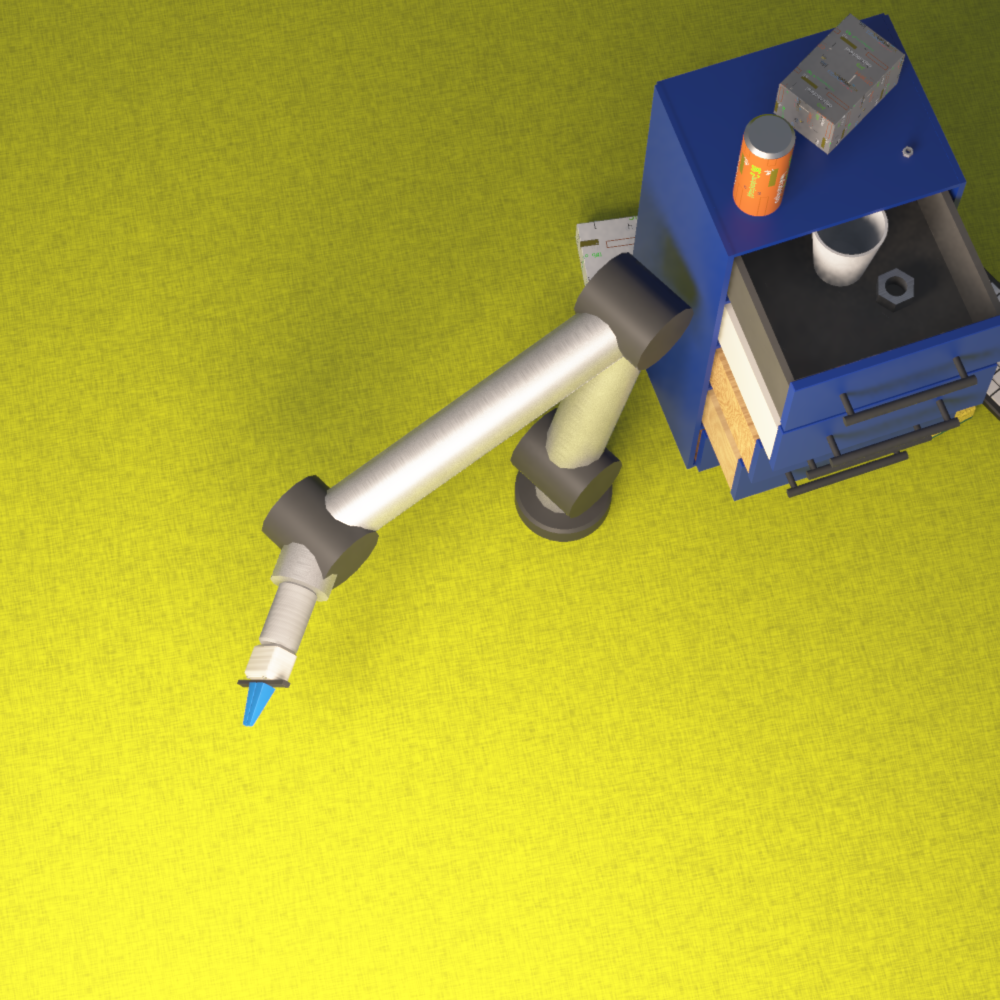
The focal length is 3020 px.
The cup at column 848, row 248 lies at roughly 3.33m from the camera.
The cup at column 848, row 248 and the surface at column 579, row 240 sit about 0.57m from each other.
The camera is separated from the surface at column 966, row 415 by 3.75m.
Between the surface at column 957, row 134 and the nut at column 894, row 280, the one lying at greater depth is the surface at column 957, row 134.
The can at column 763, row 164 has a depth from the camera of 3.12m.
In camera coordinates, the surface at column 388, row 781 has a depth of 3.58m.
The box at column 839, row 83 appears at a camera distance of 3.22m.
